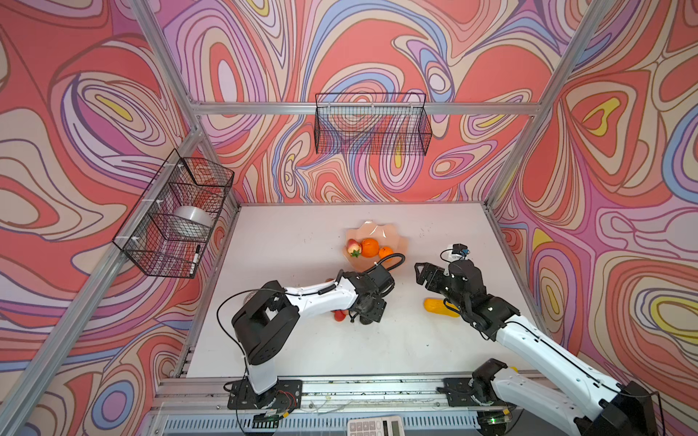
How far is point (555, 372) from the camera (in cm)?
46.1
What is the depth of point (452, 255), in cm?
72.7
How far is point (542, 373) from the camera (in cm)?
48.8
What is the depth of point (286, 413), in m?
0.711
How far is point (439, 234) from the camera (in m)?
1.126
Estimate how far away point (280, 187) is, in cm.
120.5
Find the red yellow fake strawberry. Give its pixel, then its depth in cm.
(353, 247), 99.0 cm
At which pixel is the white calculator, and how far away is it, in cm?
(372, 423), 68.7 cm
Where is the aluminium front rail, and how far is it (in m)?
(394, 394), 0.760 m
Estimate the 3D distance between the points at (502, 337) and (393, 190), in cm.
80.5
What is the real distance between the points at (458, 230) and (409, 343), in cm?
54.3
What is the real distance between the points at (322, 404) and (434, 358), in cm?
35.8
